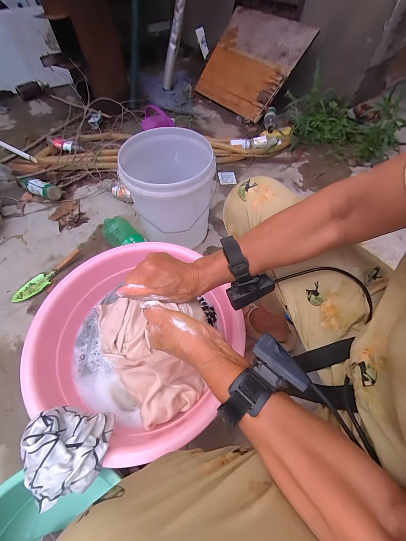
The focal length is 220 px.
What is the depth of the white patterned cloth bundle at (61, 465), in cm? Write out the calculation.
Edges: (48, 409), (47, 510)
True size ~ 17.0 cm
Size in the image = sqrt((48 - 47)**2 + (510 - 409)**2) = 101 px
Distance = focal length * true size / size in the image = 220 * 17.0 / 101 = 37.0 cm
